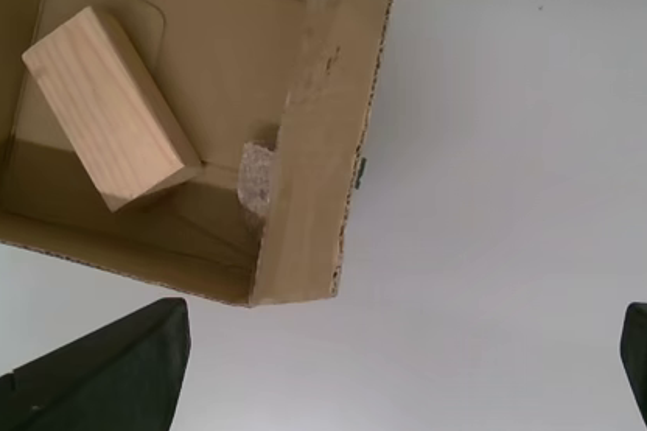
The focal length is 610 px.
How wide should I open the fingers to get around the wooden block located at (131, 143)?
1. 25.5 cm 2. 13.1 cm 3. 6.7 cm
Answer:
3
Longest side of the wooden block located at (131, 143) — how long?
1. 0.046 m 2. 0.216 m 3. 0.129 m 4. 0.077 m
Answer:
3
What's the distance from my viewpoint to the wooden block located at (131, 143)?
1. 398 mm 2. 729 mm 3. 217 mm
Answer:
1
